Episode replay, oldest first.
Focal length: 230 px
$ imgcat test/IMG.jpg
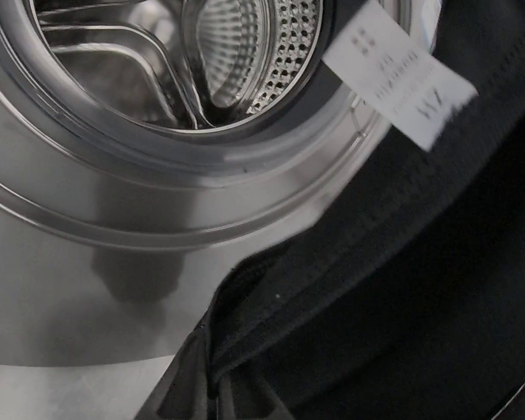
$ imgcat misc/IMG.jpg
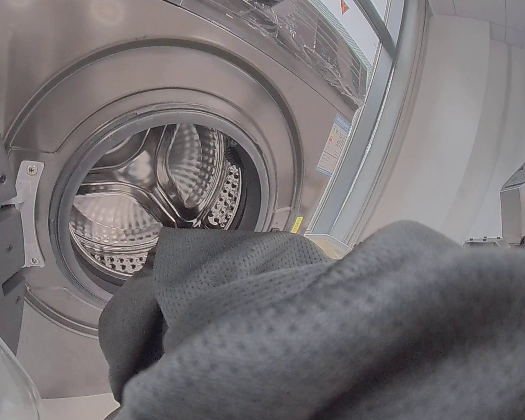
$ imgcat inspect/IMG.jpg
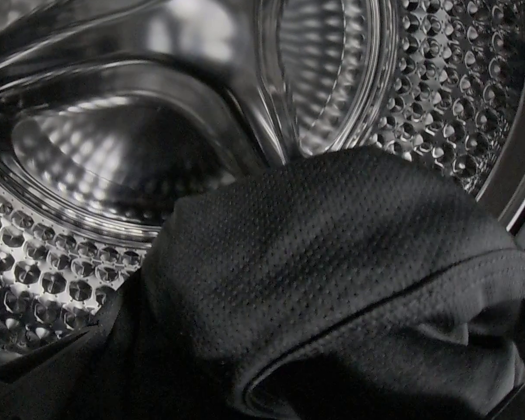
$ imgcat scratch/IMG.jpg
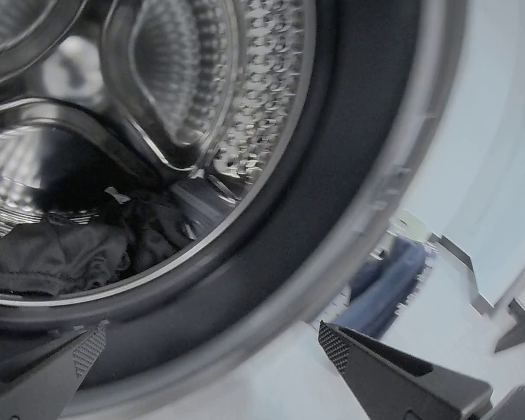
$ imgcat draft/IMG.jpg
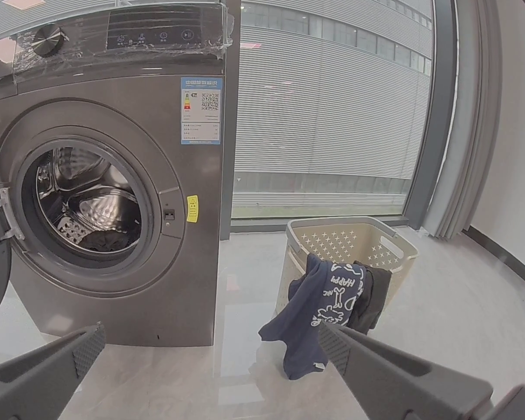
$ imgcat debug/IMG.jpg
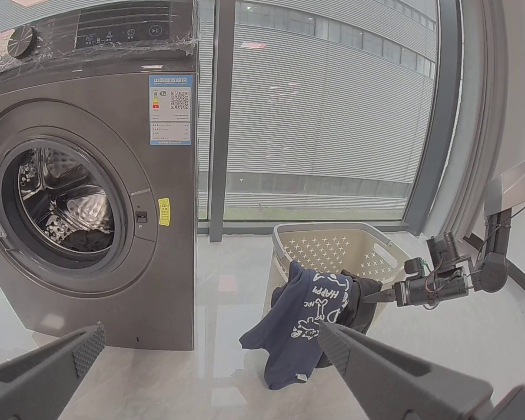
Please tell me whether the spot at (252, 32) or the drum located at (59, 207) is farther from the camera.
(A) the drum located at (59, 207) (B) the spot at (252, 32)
(B)
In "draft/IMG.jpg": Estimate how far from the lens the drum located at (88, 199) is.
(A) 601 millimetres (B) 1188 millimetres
(A)
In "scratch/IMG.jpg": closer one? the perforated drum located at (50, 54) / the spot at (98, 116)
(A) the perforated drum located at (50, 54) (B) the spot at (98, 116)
(A)
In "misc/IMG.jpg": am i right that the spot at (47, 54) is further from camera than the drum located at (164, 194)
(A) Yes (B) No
(B)
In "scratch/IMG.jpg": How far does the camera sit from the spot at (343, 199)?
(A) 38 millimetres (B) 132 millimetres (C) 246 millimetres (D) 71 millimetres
(B)
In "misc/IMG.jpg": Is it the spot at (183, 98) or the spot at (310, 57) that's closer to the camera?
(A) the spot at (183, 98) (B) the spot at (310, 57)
(A)
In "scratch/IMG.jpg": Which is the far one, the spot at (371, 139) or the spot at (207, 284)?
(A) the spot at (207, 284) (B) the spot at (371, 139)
(A)
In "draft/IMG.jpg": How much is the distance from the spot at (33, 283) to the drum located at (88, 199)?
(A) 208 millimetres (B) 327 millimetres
(B)
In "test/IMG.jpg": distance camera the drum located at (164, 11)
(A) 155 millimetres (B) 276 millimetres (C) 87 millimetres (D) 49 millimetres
(B)
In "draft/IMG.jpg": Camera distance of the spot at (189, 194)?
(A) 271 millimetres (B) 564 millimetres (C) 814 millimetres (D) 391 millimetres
(D)
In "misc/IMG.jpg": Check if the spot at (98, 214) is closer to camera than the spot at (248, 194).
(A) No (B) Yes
(A)
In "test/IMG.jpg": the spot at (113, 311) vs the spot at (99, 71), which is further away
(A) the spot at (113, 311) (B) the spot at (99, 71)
(B)
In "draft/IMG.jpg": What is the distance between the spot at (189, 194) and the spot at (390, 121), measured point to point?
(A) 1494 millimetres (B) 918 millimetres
(A)
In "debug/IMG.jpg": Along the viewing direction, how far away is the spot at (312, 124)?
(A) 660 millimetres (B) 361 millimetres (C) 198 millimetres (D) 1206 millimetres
(D)
